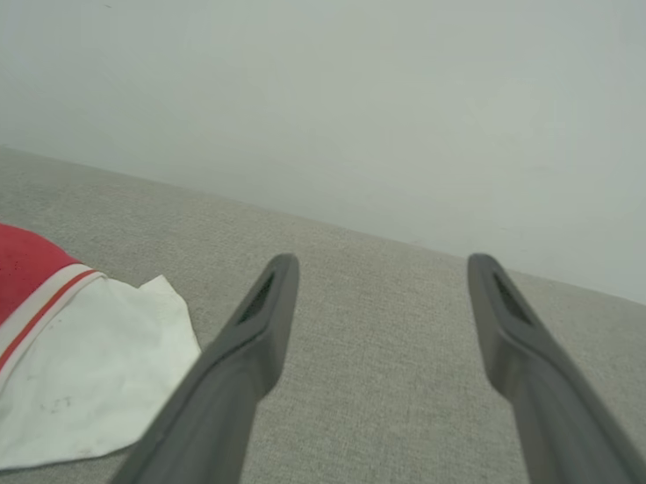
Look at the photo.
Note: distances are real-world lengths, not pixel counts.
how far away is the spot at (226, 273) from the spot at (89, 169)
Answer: 29.1 cm.
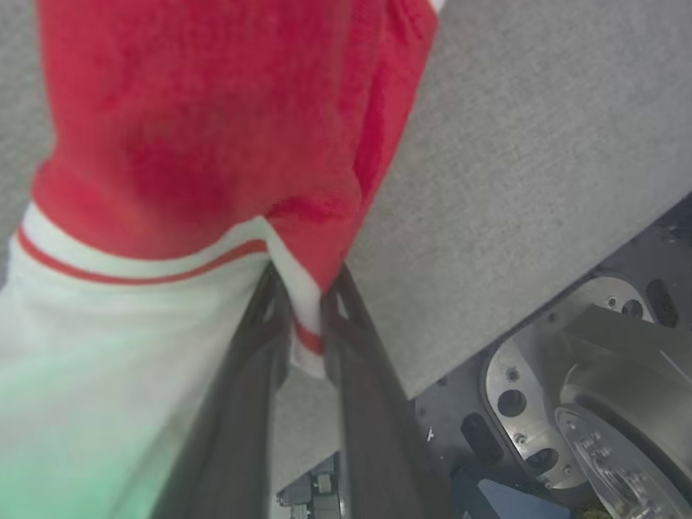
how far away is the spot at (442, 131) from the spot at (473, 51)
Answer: 2.4 cm.
